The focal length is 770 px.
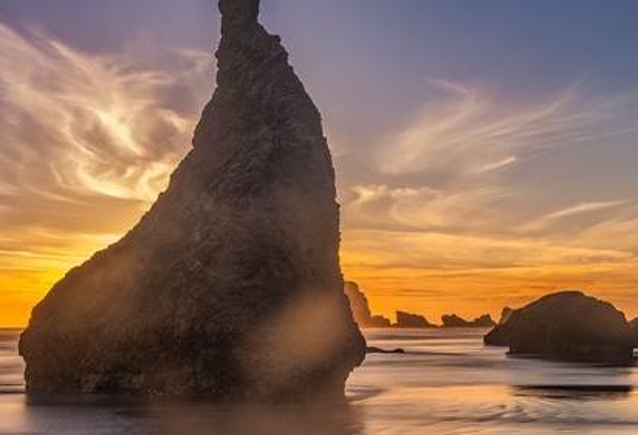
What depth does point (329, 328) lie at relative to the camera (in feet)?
92.4

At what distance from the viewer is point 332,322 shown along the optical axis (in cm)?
2850

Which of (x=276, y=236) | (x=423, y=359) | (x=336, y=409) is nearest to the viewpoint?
(x=336, y=409)

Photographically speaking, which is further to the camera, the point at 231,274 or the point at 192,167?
the point at 192,167

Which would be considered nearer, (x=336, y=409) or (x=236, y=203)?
(x=336, y=409)

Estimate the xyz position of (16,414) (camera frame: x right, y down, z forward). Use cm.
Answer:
(-895, 581, 2158)

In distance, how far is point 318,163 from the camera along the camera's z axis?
30521mm

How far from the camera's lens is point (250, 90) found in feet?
104

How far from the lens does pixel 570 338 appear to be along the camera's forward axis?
250 feet

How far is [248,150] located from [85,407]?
11.9 m

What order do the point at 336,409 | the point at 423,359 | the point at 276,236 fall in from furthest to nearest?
the point at 423,359 > the point at 276,236 > the point at 336,409

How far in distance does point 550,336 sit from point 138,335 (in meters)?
58.7

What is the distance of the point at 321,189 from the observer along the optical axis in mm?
30259

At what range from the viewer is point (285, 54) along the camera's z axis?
105 feet

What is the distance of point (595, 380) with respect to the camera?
3801cm

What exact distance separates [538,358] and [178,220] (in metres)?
45.8

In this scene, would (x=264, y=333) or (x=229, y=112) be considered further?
(x=229, y=112)

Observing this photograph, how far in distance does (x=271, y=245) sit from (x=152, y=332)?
17.5 feet

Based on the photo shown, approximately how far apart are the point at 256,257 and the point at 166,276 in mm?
3608

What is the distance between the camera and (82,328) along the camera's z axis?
29.4m

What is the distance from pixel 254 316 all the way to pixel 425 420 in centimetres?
792

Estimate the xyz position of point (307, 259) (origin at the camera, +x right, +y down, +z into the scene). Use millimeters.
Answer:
(-459, 1562, 28614)

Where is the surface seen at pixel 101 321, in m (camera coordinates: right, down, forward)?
(-8.43, 4.01, 28.84)
